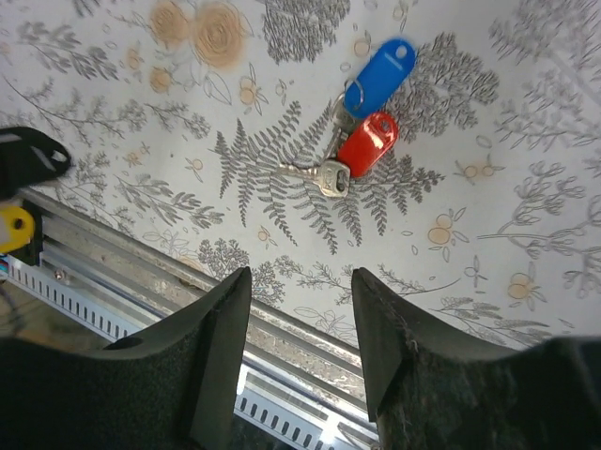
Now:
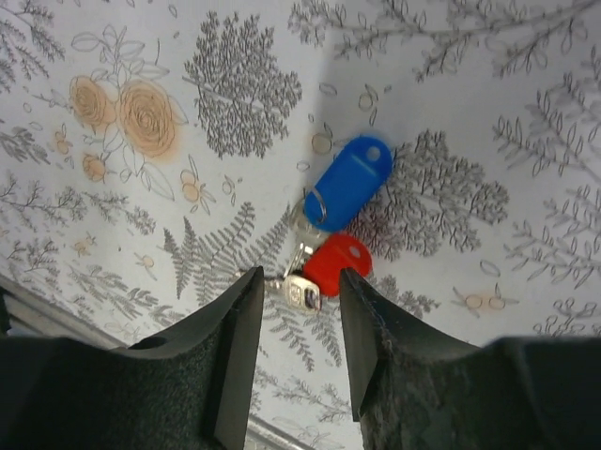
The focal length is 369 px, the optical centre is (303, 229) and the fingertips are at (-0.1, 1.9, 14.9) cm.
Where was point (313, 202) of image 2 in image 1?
[354, 91]
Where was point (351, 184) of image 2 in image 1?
[383, 78]
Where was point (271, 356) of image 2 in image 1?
[300, 244]
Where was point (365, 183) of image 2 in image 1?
[394, 76]
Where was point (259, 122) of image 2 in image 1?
[313, 32]
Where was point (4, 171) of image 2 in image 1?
[70, 89]
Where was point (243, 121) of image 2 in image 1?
[300, 32]
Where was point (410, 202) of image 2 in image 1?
[427, 91]
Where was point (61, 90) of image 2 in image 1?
[142, 12]
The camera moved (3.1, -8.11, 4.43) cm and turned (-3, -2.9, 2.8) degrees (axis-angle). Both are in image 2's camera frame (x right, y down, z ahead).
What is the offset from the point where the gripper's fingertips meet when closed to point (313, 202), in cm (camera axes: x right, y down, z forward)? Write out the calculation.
In image 1: (354, 91)
Lens distortion: small
Corrected for the turn = (354, 91) rotated by (3, 2.9, -2.8) degrees = (367, 64)
Shift in y = 64 - 202 = -138 px
Pixels from centre = 64 - 229 = -165 px
Depth = (focal length * move down - pixels from centre * move ahead) / shift = (369 * (-8.11) - (-165) * 4.43) / (-138) = (-2992.59 - (-730.95)) / (-138) = -2261.64 / (-138) = 16.4 cm
Right of the camera = (x - centre x) * depth / focal length = (313 - 303) * 16.4 / 369 = 0.4 cm
Down from the camera = (y - centre y) * depth / focal length = (202 - 229) * 16.4 / 369 = -1.2 cm
Offset = (right, down, depth) - fingertips = (0.4, -1.2, 16.4) - (-0.1, 1.9, 14.9) = (0.5, -3.1, 1.5) cm
Would closing now pinch that exact spot? no
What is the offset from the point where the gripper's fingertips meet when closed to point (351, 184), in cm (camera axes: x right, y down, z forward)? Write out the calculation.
In image 1: (383, 78)
Lens distortion: small
Corrected for the turn = (383, 78) rotated by (3, 2.9, -2.8) degrees = (397, 49)
Shift in y = 49 - 184 = -135 px
Pixels from centre = 49 - 229 = -180 px
Depth = (focal length * move down - pixels from centre * move ahead) / shift = (369 * (-8.11) - (-180) * 4.43) / (-135) = (-2992.59 - (-797.4)) / (-135) = -2195.19 / (-135) = 16.3 cm
Right of the camera = (x - centre x) * depth / focal length = (351 - 303) * 16.3 / 369 = 2.1 cm
Down from the camera = (y - centre y) * depth / focal length = (184 - 229) * 16.3 / 369 = -2.0 cm
Offset = (right, down, depth) - fingertips = (2.1, -2.0, 16.3) - (-0.1, 1.9, 14.9) = (2.2, -3.9, 1.4) cm
Would closing now pinch that exact spot? no
